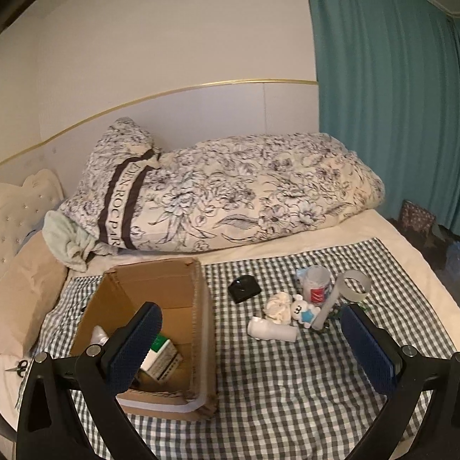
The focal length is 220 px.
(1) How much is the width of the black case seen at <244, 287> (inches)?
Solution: Just about 3.0 in.
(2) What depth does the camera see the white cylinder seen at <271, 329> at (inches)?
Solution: Close to 16.0 in.
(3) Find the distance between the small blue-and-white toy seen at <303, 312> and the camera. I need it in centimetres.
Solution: Roughly 42.5 cm.
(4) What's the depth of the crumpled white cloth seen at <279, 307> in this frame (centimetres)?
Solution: The camera is 44.7 cm from the crumpled white cloth seen at <279, 307>.
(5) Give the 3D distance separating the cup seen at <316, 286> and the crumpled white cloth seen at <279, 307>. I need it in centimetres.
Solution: The distance is about 9.0 cm.
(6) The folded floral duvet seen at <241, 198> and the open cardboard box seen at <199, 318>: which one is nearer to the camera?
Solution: That would be the open cardboard box.
